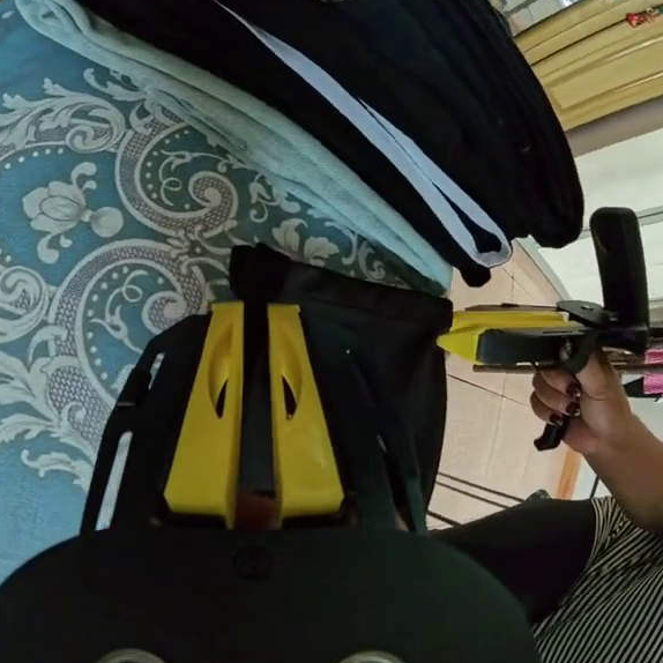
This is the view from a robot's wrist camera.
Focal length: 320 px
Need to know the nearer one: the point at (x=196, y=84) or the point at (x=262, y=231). The point at (x=196, y=84) is closer to the camera.
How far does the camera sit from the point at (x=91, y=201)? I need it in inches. 8.7 in from the camera.
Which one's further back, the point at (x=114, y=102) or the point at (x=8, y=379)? The farther one is the point at (x=114, y=102).
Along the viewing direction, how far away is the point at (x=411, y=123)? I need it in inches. Maybe 9.2 in.
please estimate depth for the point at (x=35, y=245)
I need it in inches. 7.7 in from the camera.
